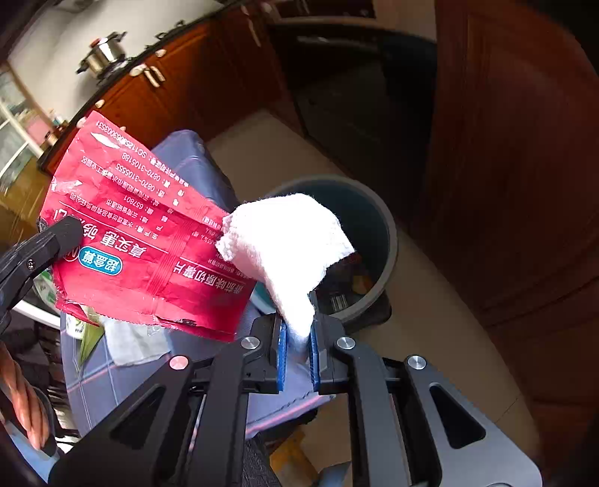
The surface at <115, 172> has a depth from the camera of 9.4 cm.
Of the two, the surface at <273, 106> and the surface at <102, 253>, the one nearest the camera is the surface at <102, 253>.
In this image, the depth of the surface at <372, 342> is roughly 57.7 cm.
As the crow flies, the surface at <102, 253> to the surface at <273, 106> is 111.9 cm.
